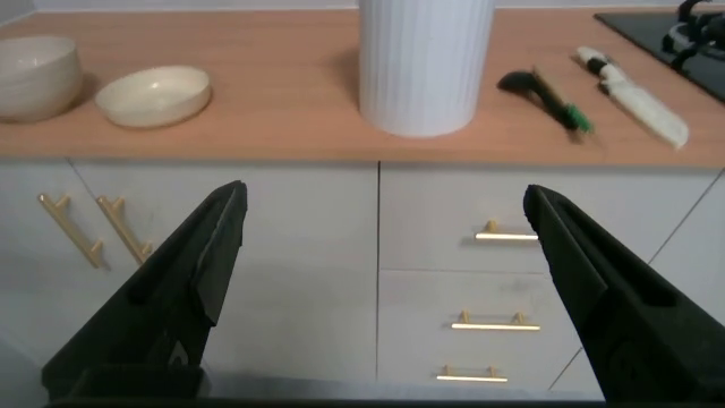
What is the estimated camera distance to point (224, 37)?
2.257ft

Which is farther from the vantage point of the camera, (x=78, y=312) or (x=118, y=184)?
(x=78, y=312)

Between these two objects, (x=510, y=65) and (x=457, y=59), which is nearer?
(x=457, y=59)

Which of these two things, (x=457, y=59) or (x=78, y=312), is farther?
(x=78, y=312)

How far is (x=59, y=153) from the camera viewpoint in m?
0.416

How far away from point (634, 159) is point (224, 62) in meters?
0.582

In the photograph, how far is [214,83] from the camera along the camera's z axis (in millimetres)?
532

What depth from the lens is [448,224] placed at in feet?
1.631

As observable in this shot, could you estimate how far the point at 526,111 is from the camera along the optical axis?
0.463 metres

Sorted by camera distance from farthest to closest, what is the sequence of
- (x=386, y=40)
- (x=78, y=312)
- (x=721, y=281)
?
(x=78, y=312), (x=721, y=281), (x=386, y=40)

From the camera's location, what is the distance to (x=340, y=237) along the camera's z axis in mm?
526

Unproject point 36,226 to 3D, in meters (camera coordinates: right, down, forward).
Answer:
(-0.482, 0.033, 0.542)

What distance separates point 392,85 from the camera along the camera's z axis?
1.236ft

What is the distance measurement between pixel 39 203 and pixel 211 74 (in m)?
0.298

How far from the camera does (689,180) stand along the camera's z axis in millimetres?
419

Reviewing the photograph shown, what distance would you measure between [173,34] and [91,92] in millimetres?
265

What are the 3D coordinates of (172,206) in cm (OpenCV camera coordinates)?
(-25.6, 0.4, 50.0)

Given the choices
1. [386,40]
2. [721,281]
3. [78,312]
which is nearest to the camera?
[386,40]

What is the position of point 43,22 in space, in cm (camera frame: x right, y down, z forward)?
(-66.8, -38.3, 76.8)

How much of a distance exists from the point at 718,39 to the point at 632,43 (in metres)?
0.104

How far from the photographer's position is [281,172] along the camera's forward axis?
1.455ft

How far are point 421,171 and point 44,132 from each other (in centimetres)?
44.4

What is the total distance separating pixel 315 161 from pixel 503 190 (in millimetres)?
229
